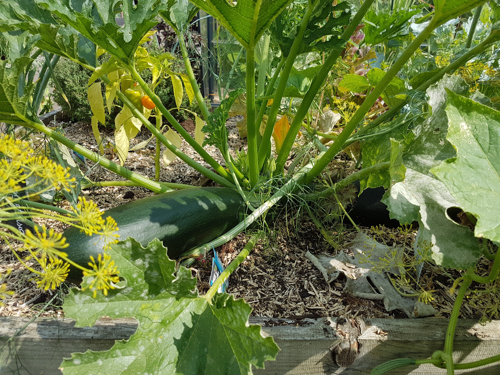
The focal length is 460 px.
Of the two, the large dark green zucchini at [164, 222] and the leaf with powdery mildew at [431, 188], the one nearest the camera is the leaf with powdery mildew.
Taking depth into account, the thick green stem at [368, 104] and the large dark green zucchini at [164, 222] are 44.6 cm apart.
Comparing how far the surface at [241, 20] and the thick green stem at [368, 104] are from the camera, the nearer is the surface at [241, 20].
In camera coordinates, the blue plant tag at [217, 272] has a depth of 81.4 cm.
